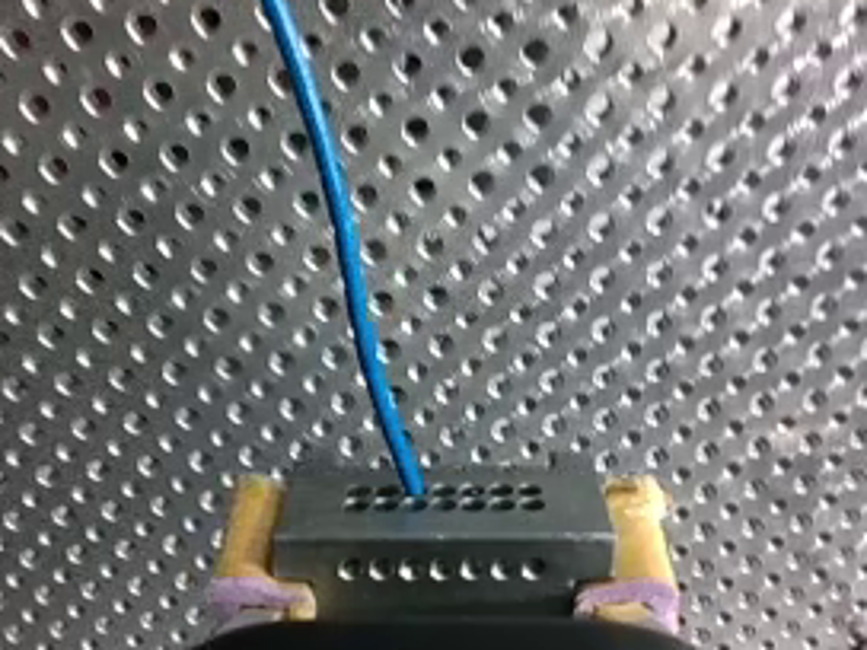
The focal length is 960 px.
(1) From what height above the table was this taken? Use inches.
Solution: 12.3 inches
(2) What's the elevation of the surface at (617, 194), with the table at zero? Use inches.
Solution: 0.0 inches
